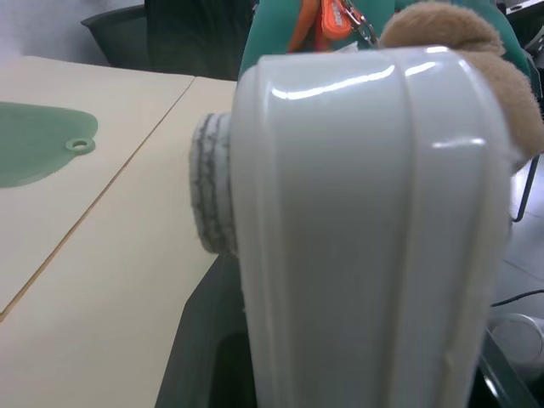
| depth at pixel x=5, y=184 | 35.6 cm |
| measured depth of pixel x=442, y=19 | 9.6 cm |
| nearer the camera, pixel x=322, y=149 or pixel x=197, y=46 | pixel x=322, y=149 |
